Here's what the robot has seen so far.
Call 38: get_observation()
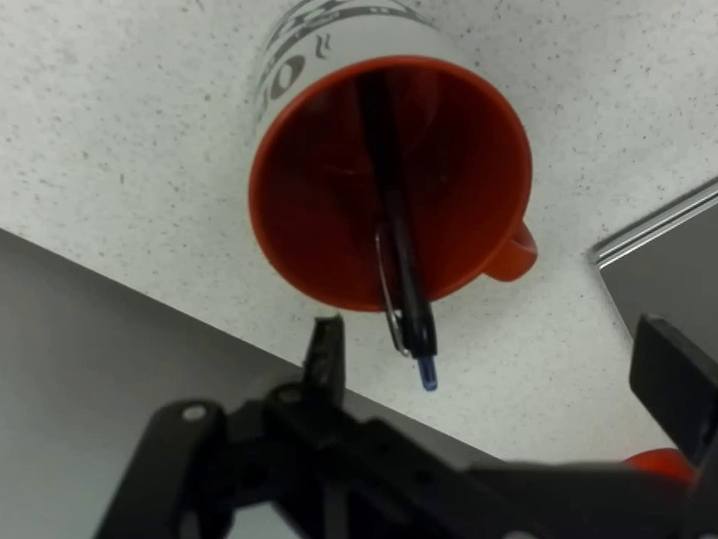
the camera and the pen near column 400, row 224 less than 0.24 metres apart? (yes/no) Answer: yes
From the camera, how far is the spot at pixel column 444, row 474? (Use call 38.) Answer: The depth is 0.086 metres.
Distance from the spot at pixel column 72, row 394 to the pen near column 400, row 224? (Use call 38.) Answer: Close to 0.220 metres.
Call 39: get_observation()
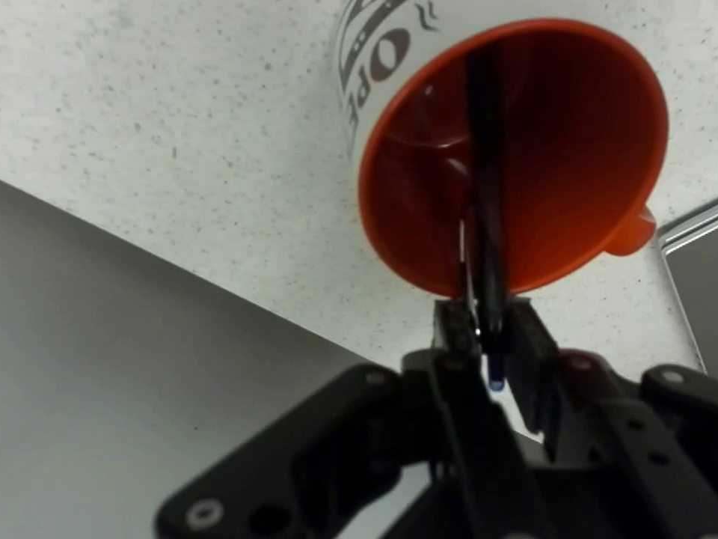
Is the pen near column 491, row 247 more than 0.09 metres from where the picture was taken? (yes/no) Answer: yes
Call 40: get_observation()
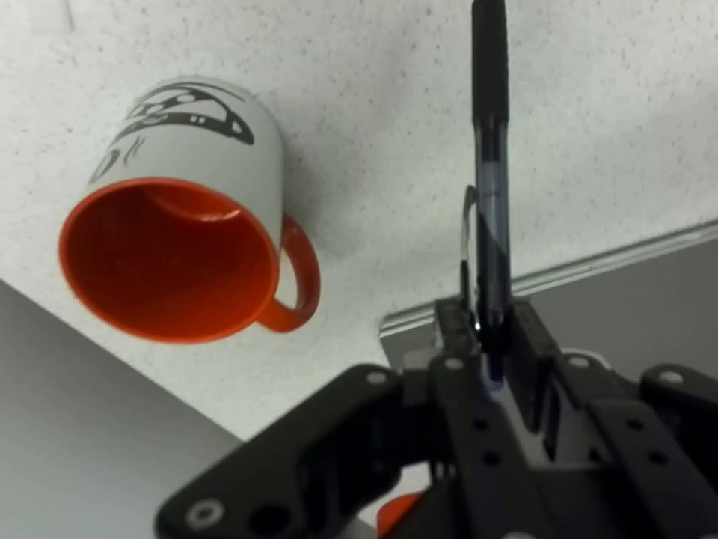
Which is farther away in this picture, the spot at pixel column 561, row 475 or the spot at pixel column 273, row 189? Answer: It would be the spot at pixel column 273, row 189.
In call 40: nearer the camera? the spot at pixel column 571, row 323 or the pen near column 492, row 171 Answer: The nearer one is the pen near column 492, row 171.
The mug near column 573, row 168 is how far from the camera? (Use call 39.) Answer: Roughly 0.169 metres.
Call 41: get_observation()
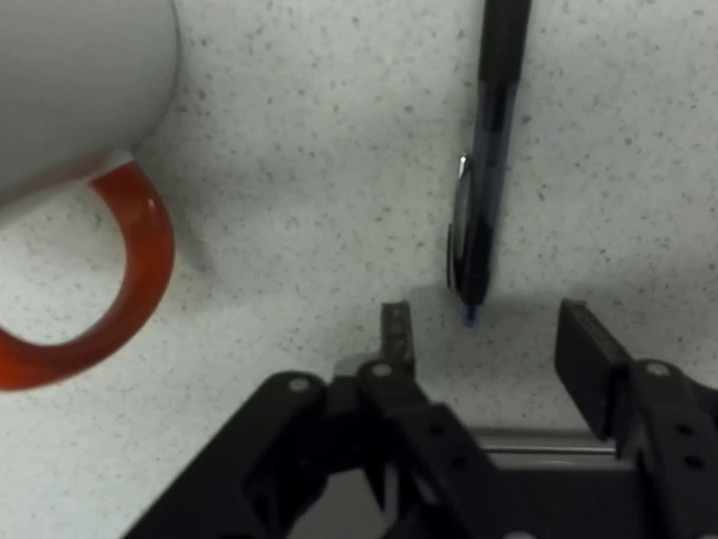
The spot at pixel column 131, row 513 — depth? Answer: About 0.256 metres.
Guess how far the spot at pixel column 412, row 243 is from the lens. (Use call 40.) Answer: Roughly 0.341 metres from the viewpoint.
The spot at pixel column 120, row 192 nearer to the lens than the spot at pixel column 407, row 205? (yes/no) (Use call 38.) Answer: no
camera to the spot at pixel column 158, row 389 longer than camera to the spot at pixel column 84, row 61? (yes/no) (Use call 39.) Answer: yes
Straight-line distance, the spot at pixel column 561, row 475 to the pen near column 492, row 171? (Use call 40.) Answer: 0.090 metres
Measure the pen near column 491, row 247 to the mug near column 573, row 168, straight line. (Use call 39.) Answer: They're about 0.039 metres apart.
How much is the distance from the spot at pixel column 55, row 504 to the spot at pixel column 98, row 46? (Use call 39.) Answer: Estimated: 0.190 metres.
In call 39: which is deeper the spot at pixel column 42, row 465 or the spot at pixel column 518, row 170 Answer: The spot at pixel column 42, row 465 is the farther one.
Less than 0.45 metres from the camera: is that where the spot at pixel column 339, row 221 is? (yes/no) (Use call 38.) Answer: yes
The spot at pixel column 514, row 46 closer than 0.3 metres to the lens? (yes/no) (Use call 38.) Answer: yes
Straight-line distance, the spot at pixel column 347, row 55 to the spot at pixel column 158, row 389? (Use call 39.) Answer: Approximately 0.216 metres.
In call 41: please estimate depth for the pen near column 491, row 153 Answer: The depth is 0.159 metres.
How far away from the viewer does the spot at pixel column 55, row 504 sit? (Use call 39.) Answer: 0.242 metres or so.
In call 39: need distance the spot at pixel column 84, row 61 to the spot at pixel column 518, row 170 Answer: Straight line: 0.164 metres.
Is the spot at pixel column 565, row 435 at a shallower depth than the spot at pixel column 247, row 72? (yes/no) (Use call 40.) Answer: yes
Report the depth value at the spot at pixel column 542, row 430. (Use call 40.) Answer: Estimated at 0.132 metres.
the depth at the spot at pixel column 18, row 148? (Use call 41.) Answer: That's 0.104 metres.
